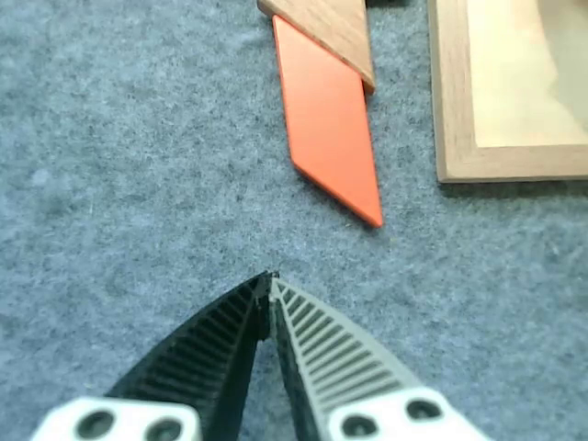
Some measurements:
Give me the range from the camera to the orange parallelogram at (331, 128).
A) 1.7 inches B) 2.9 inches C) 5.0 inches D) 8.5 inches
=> C
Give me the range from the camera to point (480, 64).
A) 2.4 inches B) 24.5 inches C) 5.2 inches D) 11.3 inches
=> C
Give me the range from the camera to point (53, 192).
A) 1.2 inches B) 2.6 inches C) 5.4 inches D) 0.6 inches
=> C
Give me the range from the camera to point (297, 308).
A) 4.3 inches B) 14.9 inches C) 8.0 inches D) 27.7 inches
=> A
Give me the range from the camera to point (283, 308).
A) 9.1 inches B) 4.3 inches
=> B
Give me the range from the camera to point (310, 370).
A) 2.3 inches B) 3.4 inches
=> B
